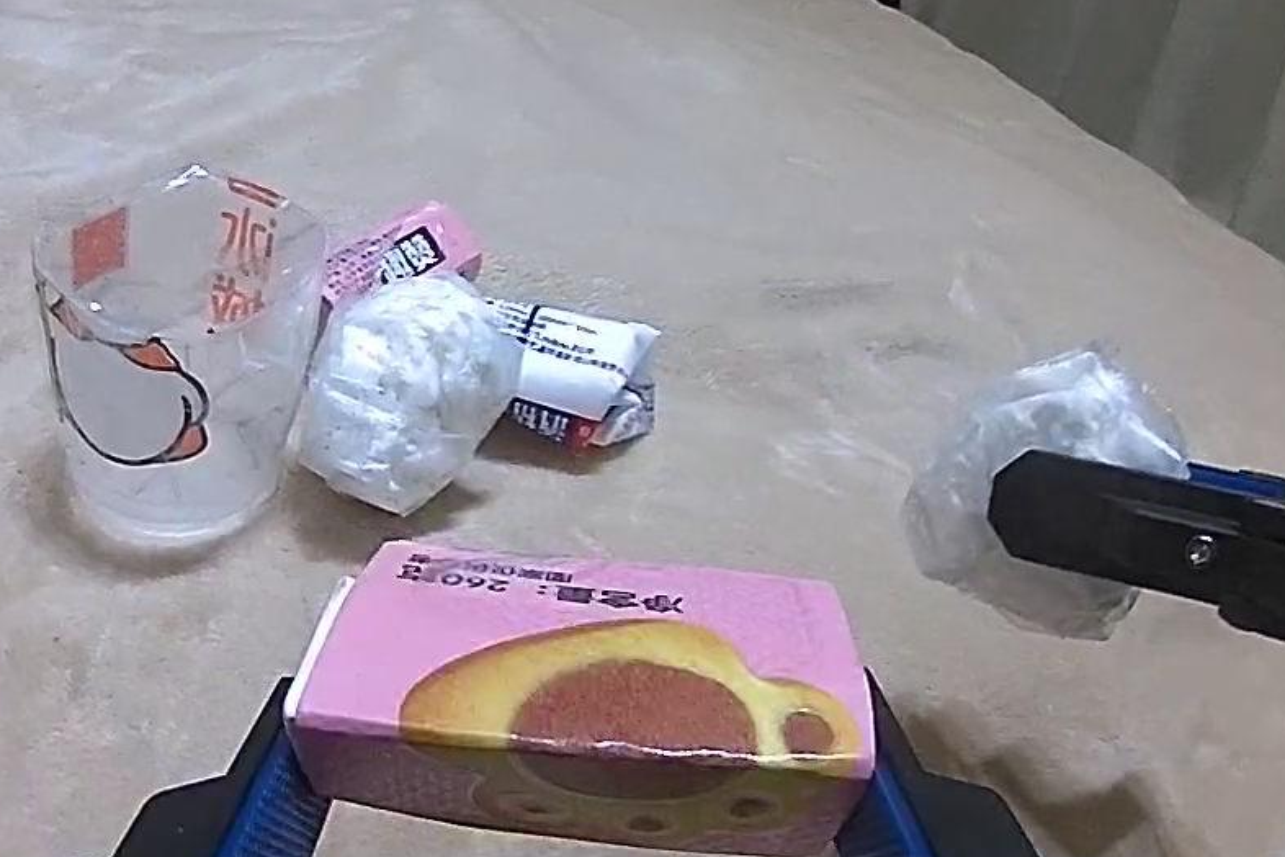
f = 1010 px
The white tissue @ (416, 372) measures 4.8 centimetres across.
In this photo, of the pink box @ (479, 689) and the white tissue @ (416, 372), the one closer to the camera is the pink box.
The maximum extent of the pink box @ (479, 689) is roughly 6.1 centimetres.
